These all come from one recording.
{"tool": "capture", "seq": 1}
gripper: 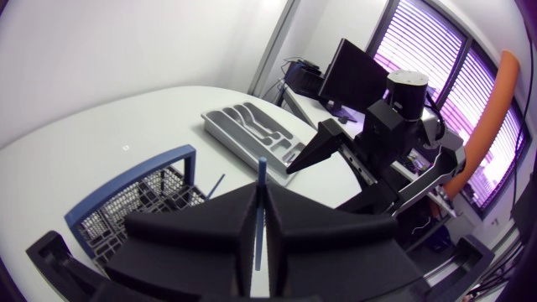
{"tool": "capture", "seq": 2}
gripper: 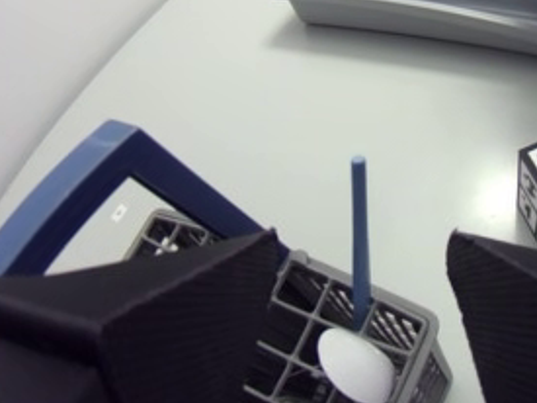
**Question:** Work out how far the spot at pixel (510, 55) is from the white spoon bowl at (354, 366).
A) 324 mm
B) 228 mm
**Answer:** A) 324 mm

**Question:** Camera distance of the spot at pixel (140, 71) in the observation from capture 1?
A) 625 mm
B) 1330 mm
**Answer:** A) 625 mm

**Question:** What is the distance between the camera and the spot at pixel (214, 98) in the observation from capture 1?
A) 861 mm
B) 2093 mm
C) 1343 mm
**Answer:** A) 861 mm

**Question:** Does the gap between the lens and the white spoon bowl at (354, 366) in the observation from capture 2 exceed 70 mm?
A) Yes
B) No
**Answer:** A) Yes

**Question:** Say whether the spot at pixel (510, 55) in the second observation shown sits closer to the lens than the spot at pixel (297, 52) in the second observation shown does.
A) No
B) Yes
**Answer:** B) Yes

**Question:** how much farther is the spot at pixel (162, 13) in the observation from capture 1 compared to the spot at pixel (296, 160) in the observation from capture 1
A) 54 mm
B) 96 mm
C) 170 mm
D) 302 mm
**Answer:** D) 302 mm

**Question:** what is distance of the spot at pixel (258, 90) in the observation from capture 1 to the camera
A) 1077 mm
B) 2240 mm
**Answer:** A) 1077 mm

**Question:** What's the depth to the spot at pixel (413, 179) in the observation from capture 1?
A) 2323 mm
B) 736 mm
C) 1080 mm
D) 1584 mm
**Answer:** C) 1080 mm

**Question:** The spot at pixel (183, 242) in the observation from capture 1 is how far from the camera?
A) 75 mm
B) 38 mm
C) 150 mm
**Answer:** B) 38 mm

